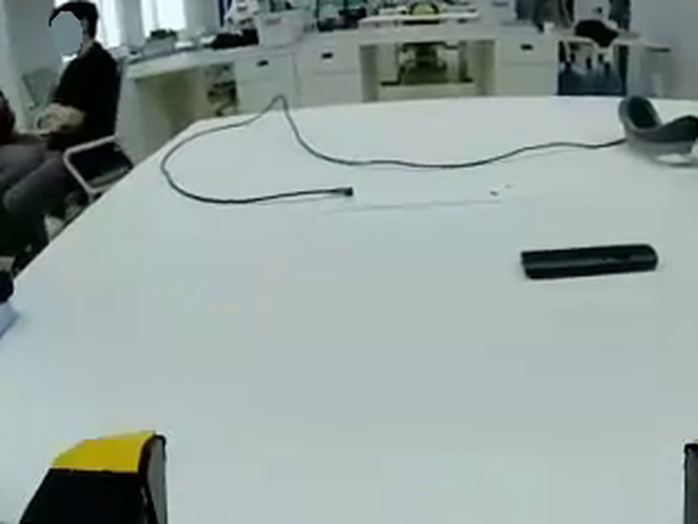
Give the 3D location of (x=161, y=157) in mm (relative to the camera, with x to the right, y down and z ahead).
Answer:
(-406, -209, 932)

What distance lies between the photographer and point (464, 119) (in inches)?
36.45

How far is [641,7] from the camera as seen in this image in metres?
2.568

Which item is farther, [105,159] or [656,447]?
[105,159]

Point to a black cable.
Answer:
(264,201)

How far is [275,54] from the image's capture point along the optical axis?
2.538m

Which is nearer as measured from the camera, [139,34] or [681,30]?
[681,30]

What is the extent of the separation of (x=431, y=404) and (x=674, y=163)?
0.616 meters

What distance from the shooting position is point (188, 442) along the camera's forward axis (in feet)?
1.057

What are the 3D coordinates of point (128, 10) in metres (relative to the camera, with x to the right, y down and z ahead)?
(-2.400, -2.455, 3.971)

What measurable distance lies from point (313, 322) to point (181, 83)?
303.9cm

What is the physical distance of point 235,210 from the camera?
0.660m

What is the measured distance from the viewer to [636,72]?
2.526m

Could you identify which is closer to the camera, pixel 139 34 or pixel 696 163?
pixel 696 163

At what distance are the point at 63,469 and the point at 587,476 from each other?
0.287 m

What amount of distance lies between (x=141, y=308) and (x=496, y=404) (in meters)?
0.367

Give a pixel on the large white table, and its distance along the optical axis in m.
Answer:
(360, 373), 0.370 m

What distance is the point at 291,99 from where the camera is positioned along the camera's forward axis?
104.23 inches

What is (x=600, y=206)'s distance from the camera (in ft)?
1.790

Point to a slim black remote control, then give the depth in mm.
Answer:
[589, 264], 435 mm
